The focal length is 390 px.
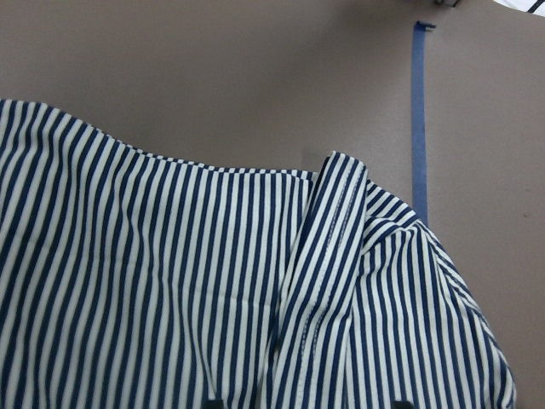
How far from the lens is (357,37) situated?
308 mm

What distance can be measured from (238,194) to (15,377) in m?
0.14

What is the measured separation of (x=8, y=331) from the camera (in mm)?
174

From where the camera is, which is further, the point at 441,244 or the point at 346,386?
the point at 441,244

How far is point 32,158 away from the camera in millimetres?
210

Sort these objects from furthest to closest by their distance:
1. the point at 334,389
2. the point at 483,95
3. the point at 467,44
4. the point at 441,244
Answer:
the point at 467,44, the point at 483,95, the point at 441,244, the point at 334,389

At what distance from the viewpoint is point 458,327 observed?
0.700 ft

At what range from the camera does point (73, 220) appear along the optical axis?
203mm

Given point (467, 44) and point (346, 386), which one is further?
point (467, 44)

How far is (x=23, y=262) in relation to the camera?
187mm

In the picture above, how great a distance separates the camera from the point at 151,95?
0.841ft

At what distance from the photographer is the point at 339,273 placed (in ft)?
0.69

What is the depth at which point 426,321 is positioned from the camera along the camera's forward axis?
0.21 metres

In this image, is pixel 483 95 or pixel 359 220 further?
pixel 483 95

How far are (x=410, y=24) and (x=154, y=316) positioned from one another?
296 mm

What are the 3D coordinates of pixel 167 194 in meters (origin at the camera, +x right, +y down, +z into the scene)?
(-0.059, -0.005, 0.218)

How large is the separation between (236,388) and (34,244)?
120mm

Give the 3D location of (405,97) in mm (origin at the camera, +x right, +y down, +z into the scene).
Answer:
(97, -77, 288)

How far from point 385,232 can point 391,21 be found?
0.19m

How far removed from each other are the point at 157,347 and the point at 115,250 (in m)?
0.05

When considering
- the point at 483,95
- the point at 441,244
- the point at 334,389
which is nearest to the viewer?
the point at 334,389

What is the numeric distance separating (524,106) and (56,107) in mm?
333

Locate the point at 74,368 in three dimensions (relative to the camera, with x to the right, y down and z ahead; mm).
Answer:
(-90, 75, 178)
